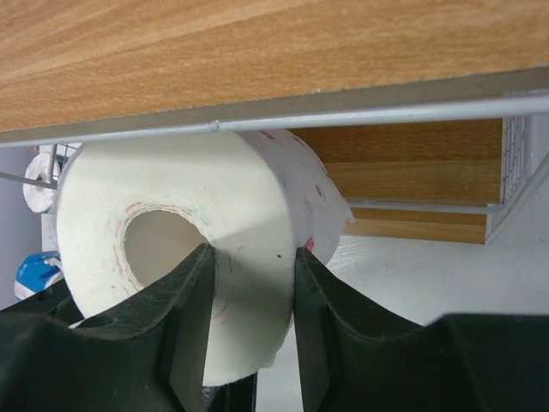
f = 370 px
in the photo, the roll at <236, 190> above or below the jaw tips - above
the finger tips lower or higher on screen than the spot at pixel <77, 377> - higher
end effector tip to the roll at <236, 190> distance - 0.032 metres
